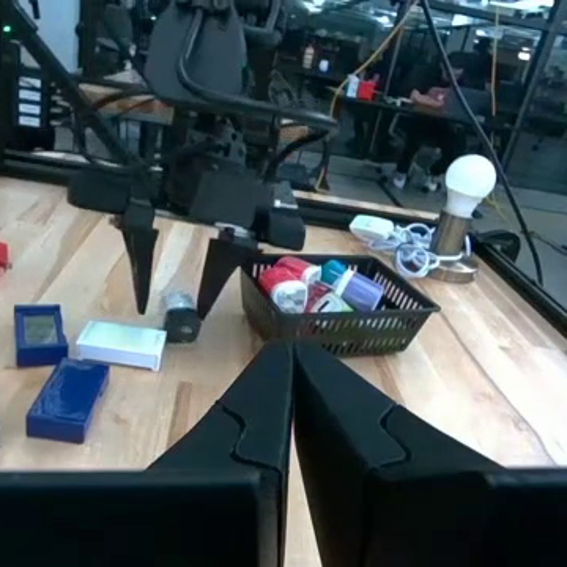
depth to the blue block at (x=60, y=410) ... 31 cm
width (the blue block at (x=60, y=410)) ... 3 cm
